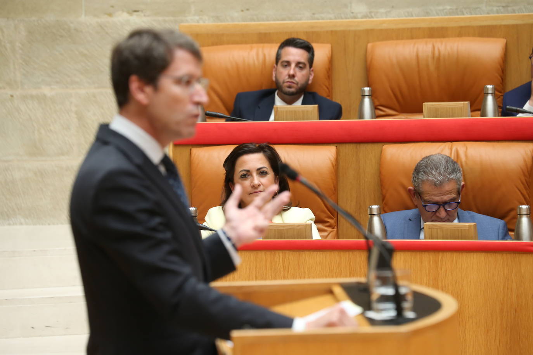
Input: Estimate how far from the lens the glass of water is. No need to be exact.
Output: Close to 2.3m.
Input: the gray-haired man's eyeglasses vs the black microphone near (377, 242), which is further away
Output: I'd go with the gray-haired man's eyeglasses.
